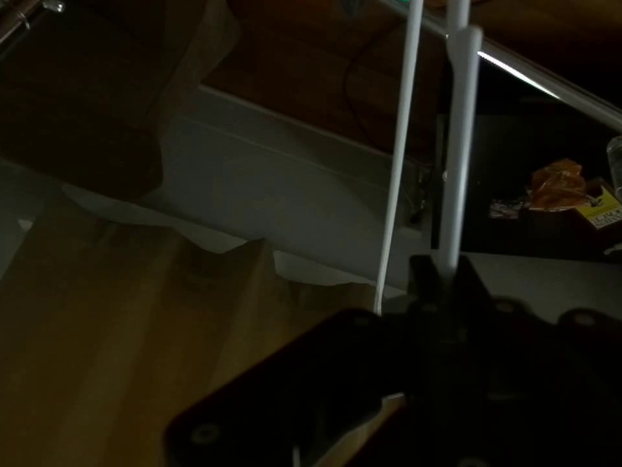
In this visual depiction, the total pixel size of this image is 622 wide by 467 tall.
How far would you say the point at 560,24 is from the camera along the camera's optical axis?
123.0 centimetres

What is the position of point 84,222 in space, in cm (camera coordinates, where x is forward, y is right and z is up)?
(121.6, -55.2, 2.8)

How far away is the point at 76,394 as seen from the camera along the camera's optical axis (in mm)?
974

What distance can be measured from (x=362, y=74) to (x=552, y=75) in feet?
3.601

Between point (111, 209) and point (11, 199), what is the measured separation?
0.246 metres

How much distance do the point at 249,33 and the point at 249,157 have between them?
0.385m

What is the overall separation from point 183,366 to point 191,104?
947 millimetres

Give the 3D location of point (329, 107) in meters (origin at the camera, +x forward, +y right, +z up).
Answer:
(1.671, 0.067, 0.443)

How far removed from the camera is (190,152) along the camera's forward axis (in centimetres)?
156.4

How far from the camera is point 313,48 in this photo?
1497mm

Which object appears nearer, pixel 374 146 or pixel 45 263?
pixel 45 263

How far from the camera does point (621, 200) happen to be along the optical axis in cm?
91.6

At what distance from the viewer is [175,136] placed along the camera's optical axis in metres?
1.580

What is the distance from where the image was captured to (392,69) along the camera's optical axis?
147.9 centimetres

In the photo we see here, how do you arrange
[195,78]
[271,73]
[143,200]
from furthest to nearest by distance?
[271,73], [143,200], [195,78]

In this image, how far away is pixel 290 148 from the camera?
1683mm

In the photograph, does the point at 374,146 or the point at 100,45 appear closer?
the point at 100,45

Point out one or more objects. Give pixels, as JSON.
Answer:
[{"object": "hanger", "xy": [459, 143]}]
